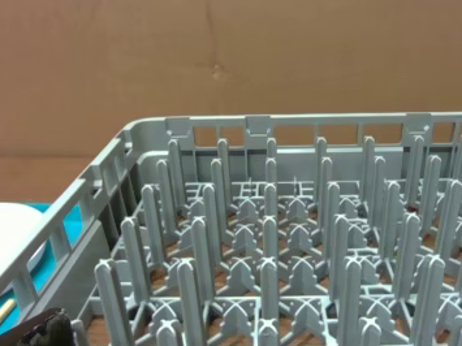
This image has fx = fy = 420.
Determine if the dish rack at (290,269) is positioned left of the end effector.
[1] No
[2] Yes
[1]
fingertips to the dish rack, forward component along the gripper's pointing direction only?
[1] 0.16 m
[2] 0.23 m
[2]
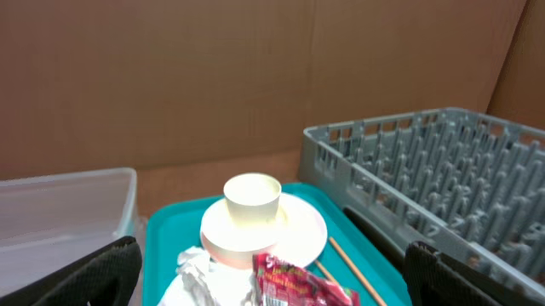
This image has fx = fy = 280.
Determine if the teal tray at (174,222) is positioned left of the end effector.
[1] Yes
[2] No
[1]
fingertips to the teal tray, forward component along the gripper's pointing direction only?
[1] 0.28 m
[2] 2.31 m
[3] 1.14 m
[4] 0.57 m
[1]
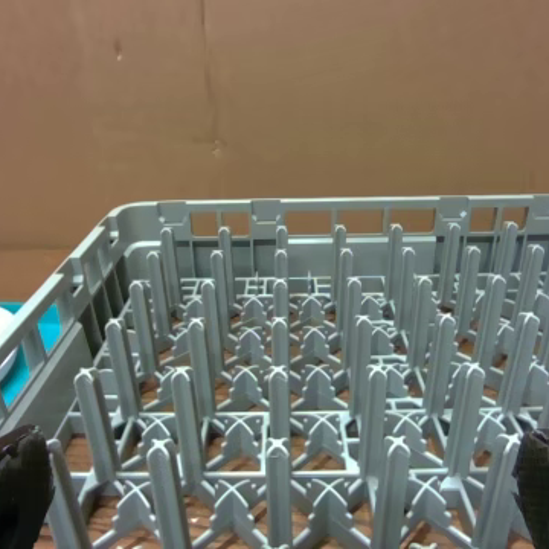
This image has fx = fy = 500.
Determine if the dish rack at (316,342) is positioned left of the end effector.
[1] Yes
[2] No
[2]
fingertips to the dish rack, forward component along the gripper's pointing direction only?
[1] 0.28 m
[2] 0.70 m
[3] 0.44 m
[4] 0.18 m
[1]
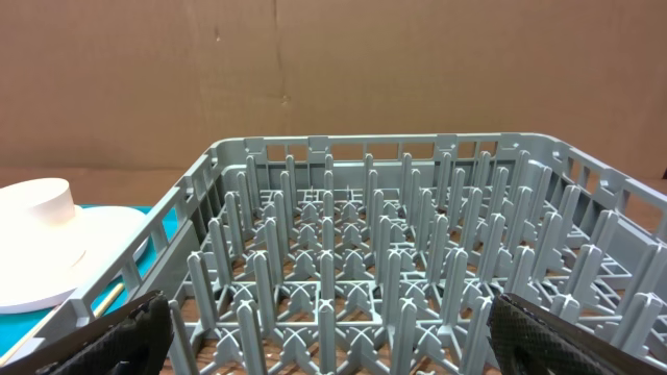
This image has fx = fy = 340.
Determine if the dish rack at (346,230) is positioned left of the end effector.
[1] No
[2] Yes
[1]
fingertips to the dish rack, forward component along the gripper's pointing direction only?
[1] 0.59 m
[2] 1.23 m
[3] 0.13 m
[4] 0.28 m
[4]
